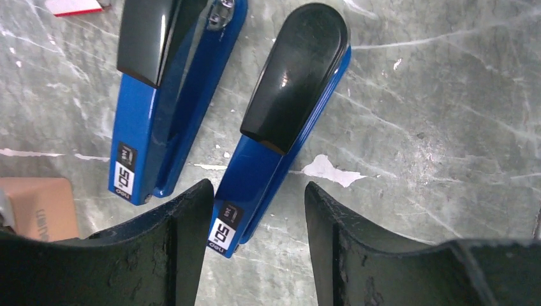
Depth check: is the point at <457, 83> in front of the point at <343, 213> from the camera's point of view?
No

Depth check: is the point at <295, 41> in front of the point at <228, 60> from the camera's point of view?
Yes

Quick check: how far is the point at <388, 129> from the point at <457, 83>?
Roughly 4.6 cm.

